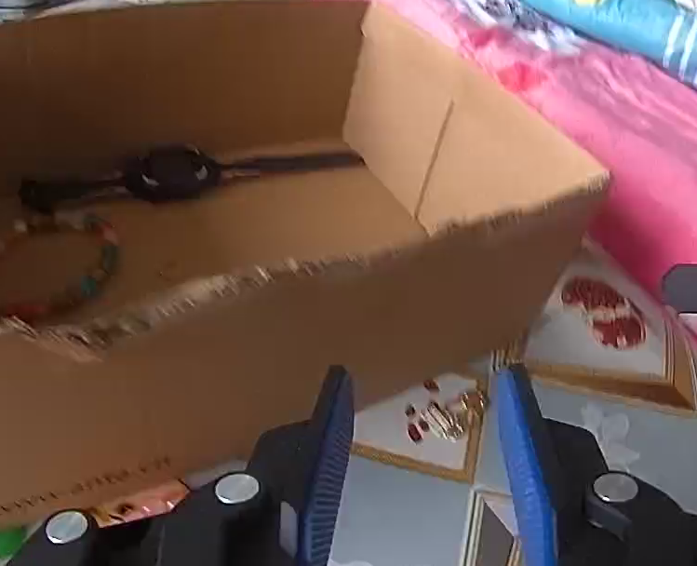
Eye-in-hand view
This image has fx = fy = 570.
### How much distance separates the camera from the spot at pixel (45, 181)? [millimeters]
approximately 320 mm

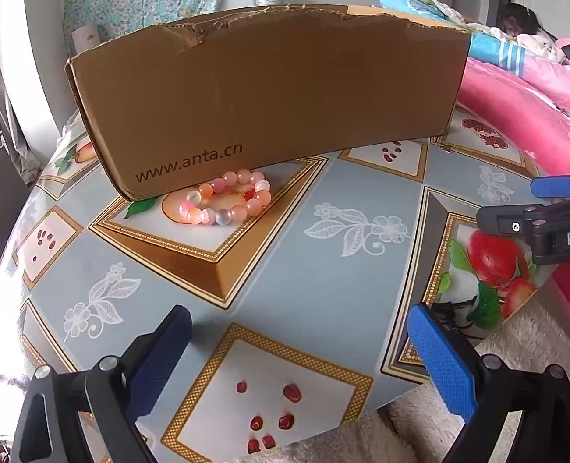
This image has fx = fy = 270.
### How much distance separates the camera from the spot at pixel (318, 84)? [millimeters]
approximately 156 mm

